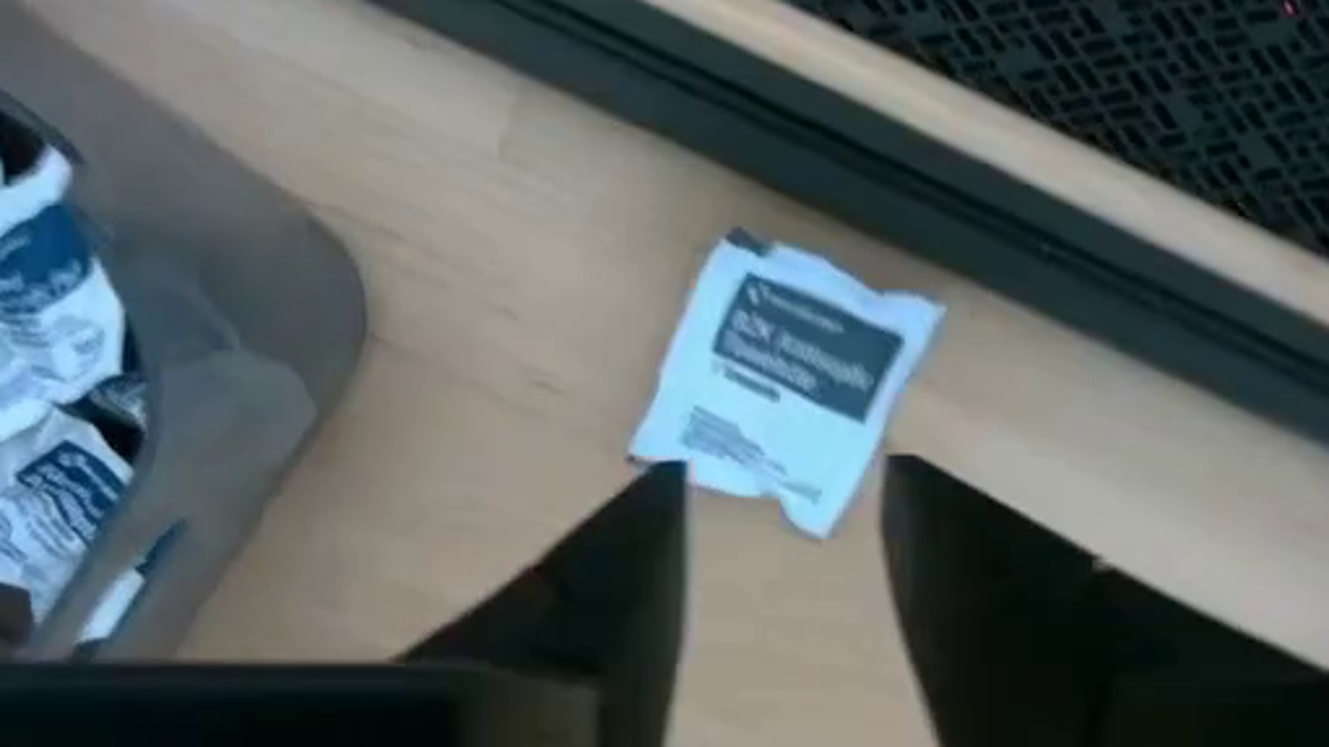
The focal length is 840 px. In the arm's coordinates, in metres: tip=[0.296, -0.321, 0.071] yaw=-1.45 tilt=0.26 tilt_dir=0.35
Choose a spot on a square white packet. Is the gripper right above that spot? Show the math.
Square white packet: at (797, 344)
Spot straight below the gripper: (773, 399)
Gap right in the image ≈ 0.005 m
Gap up in the image ≈ 0.011 m
Image right, in the arm's axes = (cos(yaw), sin(yaw)) = (cos(-1.45), sin(-1.45)) = (0.121, -0.993)
Image up, in the arm's axes = (-sin(yaw), cos(yaw)) = (0.993, 0.121)
Move = gap right * image right + gap up * image up = 0.005 * (0.121, -0.993) + 0.011 * (0.993, 0.121) = (0.012, -0.004) m
Target = tip + move = (0.296, -0.321) + (0.012, -0.004) = (0.308, -0.325) m
Length of the move = sqrt(0.012^2 + (-0.004)^2) = 0.013 m
Lined up (within 0.02 m)? 0.013 < 0.02, so yes
